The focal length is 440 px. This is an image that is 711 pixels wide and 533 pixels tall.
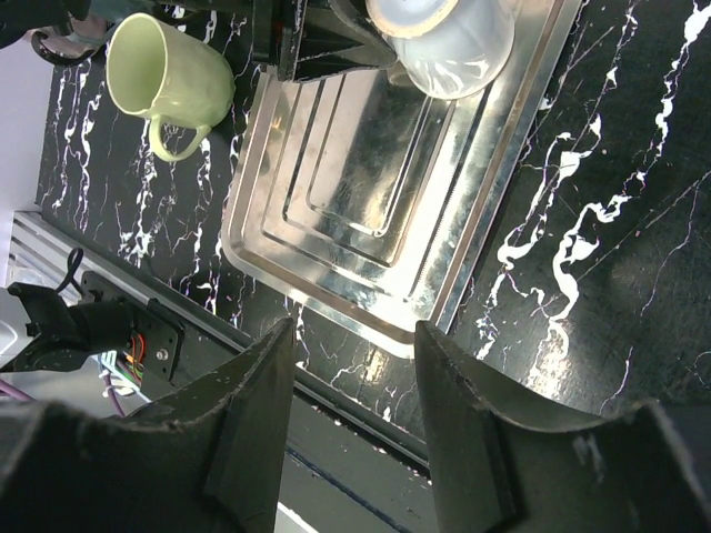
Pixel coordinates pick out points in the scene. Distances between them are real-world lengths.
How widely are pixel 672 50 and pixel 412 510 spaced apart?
400 mm

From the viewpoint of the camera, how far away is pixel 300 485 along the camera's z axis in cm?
43.8

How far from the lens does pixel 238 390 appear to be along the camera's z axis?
8.6 cm

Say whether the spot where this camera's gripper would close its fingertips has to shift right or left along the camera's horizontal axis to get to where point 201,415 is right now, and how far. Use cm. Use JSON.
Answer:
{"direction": "left", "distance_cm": 2.4}

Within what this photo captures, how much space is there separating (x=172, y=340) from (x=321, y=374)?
0.659 feet

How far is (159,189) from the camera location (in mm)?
514

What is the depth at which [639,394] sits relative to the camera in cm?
29.7

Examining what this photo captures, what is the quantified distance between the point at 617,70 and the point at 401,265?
0.681 ft

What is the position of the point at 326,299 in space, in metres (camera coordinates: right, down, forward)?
(-0.032, 0.026, 0.407)

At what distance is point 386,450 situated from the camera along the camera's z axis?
39.2 cm

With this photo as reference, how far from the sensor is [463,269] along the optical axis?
0.342 meters

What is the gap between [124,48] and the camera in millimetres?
403

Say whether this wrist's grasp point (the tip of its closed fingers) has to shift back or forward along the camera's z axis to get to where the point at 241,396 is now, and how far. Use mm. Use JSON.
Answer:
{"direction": "back", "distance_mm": 67}

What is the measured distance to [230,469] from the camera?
2.90 inches

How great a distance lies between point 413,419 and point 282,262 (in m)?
0.193

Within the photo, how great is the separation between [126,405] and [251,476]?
1.881 ft

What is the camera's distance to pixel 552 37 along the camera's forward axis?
11.79 inches

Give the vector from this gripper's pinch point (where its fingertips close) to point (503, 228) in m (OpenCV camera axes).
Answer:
(0.112, -0.052, 0.183)

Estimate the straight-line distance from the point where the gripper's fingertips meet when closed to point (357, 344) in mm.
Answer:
256

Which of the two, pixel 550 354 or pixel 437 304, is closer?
pixel 550 354

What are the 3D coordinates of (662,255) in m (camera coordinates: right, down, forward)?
(0.201, -0.010, 0.285)

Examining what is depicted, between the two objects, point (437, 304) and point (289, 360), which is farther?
point (437, 304)

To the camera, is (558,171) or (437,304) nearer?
(558,171)

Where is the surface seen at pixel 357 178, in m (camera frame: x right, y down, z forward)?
(-0.002, -0.083, 0.388)

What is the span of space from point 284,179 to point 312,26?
0.172 m

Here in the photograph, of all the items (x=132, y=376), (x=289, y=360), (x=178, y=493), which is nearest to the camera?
(x=178, y=493)

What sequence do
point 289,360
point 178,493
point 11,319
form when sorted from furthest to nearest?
point 11,319 > point 289,360 > point 178,493
